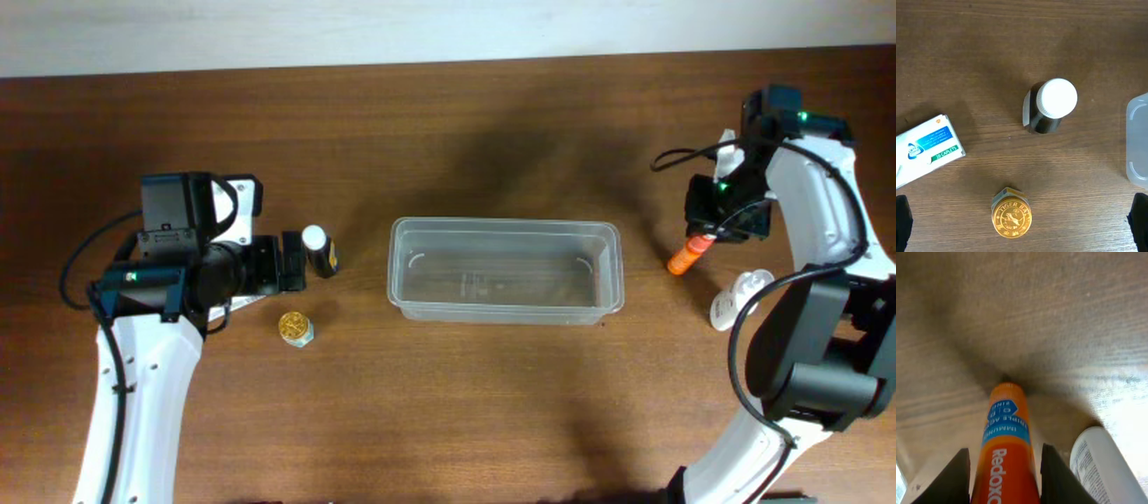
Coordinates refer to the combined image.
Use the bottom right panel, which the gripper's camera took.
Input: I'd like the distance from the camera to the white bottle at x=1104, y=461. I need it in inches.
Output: About 6.4in from the camera.
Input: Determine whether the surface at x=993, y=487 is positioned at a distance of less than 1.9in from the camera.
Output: nope
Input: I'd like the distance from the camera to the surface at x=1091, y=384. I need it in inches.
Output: Roughly 7.2in from the viewpoint.
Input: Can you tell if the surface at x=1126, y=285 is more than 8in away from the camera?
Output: nope
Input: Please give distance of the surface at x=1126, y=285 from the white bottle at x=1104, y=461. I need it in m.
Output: My estimate is 0.119m.
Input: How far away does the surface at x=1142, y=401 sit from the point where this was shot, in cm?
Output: I'd estimate 19.1cm.
